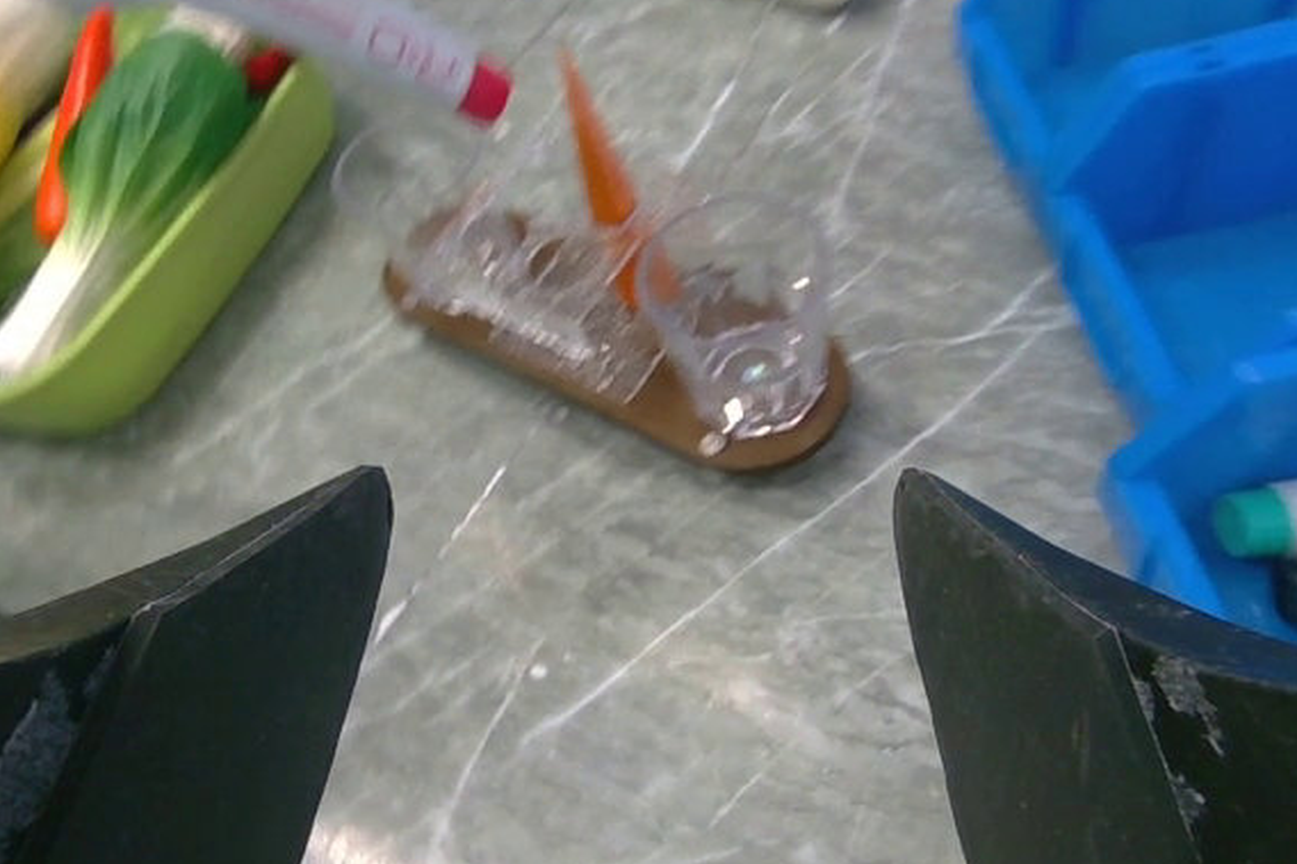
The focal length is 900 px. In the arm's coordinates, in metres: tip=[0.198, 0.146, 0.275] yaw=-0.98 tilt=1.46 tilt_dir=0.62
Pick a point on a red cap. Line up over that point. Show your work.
Red cap: pixel (486, 94)
Going straight down, the gripper lands at: (806, 780)
Gap right in the image ~ -0.101 m
Gap up in the image ~ 0.248 m
Image right, in the arm's axes = (cos(yaw), sin(yaw)) = (cos(-0.98), sin(-0.98)) = (0.557, -0.830)
Image up, in the arm's axes = (-sin(yaw), cos(yaw)) = (0.830, 0.557)
Move = gap right * image right + gap up * image up = -0.101 * (0.557, -0.830) + 0.248 * (0.830, 0.557) = (0.150, 0.222) m
Target = tip + move = (0.198, 0.146) + (0.150, 0.222) = (0.348, 0.368) m
Length of the move = sqrt(0.150**2 + 0.222**2) = 0.268 m
Lined up before moving (within 0.02 m)? 0.268 >= 0.02, so no
